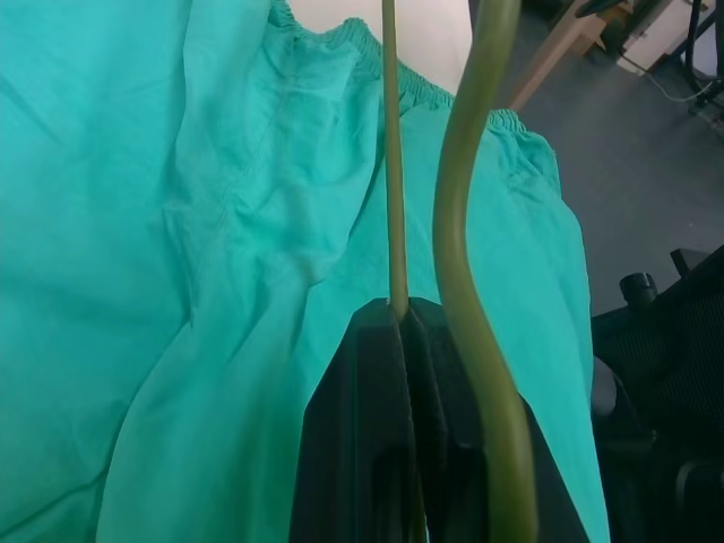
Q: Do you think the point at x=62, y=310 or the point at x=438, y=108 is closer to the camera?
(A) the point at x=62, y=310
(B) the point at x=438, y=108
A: A
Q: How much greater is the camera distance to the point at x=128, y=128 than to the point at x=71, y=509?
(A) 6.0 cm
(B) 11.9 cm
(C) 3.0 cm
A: A
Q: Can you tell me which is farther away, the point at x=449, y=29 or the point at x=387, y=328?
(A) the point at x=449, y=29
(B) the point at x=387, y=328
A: A
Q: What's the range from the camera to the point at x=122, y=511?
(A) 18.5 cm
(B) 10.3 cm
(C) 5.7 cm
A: B
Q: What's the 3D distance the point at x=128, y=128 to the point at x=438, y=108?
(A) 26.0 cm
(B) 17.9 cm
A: B
